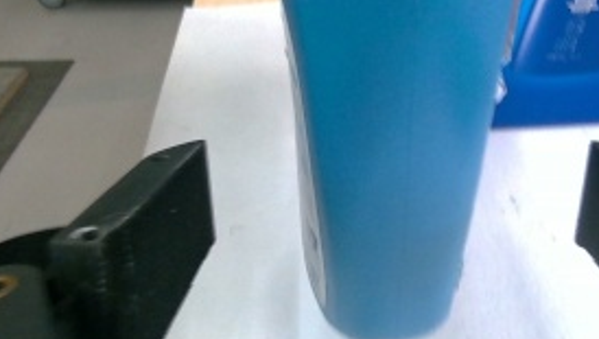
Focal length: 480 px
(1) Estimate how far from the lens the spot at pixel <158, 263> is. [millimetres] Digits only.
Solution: 100
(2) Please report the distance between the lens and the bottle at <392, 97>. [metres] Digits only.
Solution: 0.064
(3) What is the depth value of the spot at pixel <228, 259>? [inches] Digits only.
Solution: 9.8
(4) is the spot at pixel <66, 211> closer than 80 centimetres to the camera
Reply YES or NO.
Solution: NO
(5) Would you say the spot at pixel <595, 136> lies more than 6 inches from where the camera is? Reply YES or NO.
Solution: YES
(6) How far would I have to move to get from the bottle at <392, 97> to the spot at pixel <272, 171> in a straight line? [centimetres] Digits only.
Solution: 23.2
